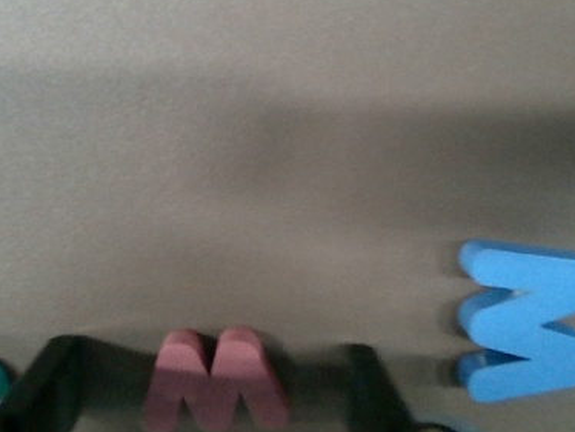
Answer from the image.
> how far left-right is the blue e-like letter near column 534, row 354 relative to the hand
About 8 centimetres to the right, I think.
